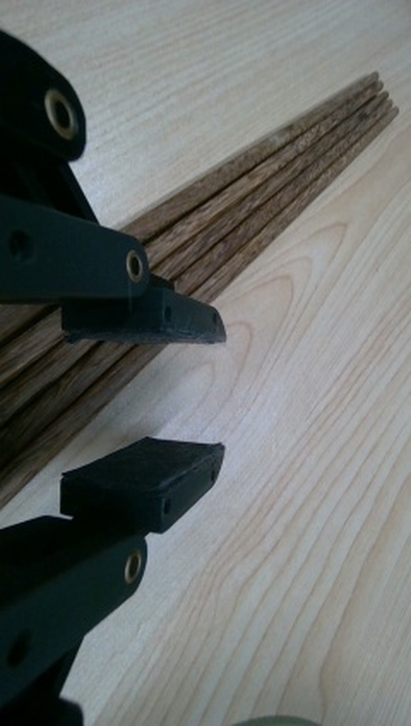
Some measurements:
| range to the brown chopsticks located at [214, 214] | 130 mm. |
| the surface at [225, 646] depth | 121 mm. |
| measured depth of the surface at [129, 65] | 121 mm. |
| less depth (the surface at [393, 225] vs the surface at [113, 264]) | The surface at [113, 264]. |
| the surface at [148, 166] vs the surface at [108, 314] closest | The surface at [108, 314]. |
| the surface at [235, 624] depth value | 124 mm. |
